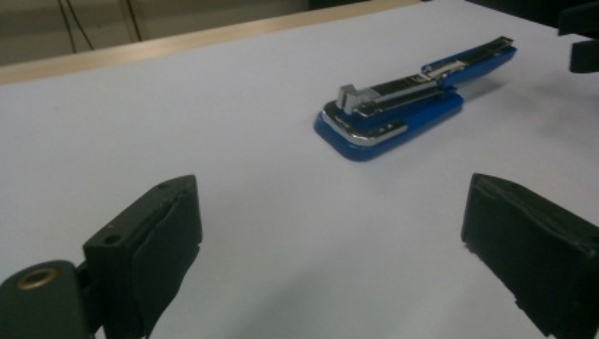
the surface at (407,156) further than 160 mm from cam
Answer yes or no.
yes
Tell me how far into the scene the surface at (109,273) sits, measured from the camera. Tell me briefly.
Maybe 60 mm.
Out of the surface at (209,243) and the surface at (547,247), which one is the farther away? Tell me briefly.
The surface at (209,243), I'd say.
I want to know how far the surface at (110,178) is from the camera. Tell me briefly.
Estimated at 190 mm.
Find the depth of the surface at (537,144). Answer in a sentence.
It's about 241 mm away.
I'm checking: the surface at (40,36) further than 800 mm from the camera? Answer yes or no.
yes
How far is the surface at (209,243) away from the surface at (547,247)? Tell me briefly.
Close to 142 mm.
